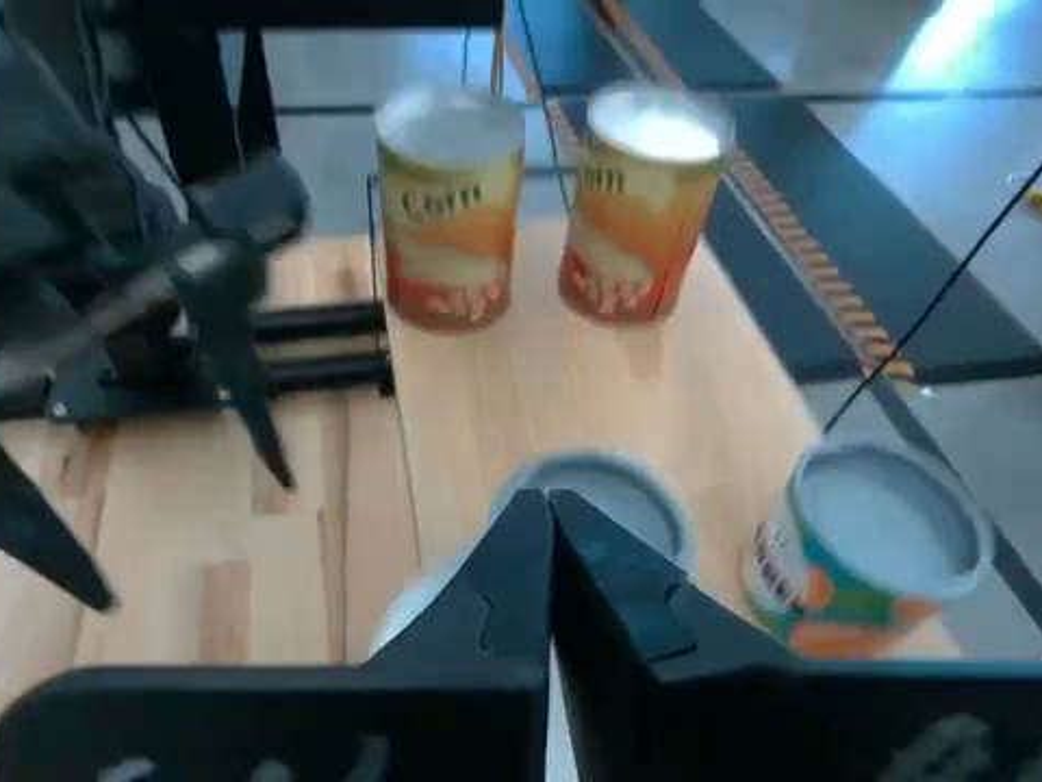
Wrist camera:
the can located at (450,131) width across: 5.9 centimeters.
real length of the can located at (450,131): 10.9 centimeters.
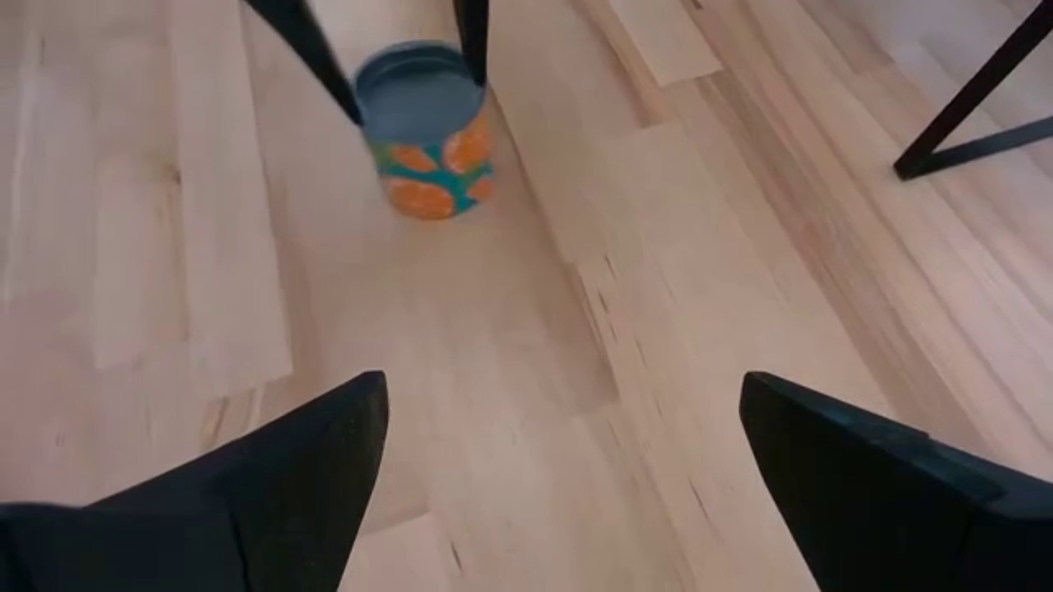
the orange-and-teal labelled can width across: 5.5 centimeters.
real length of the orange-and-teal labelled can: 8.4 centimeters.
